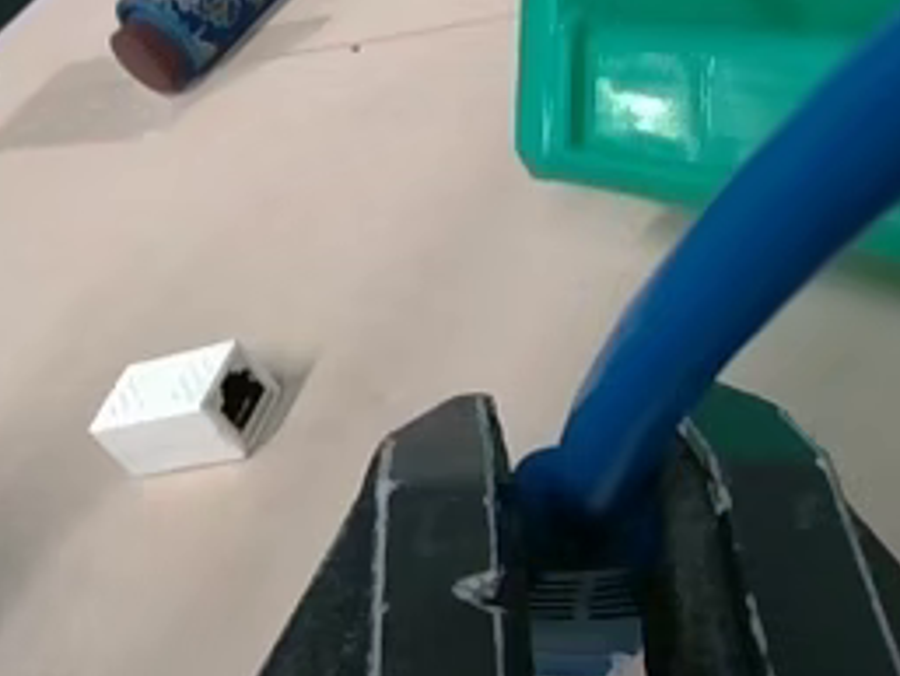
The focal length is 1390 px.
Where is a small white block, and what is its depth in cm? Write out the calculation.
Pixel: (190, 408)
Opposite edges: (93, 434), (277, 390)
Size in the image = √((277 - 93)² + (434 - 390)²) = 189 px
True size ≈ 3.8 cm
Distance from the camera = focal length × true size / size in the image = 1390 × 3.8 / 189 = 27.9 cm
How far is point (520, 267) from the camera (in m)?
0.27
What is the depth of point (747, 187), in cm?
6.4
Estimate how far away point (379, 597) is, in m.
0.07
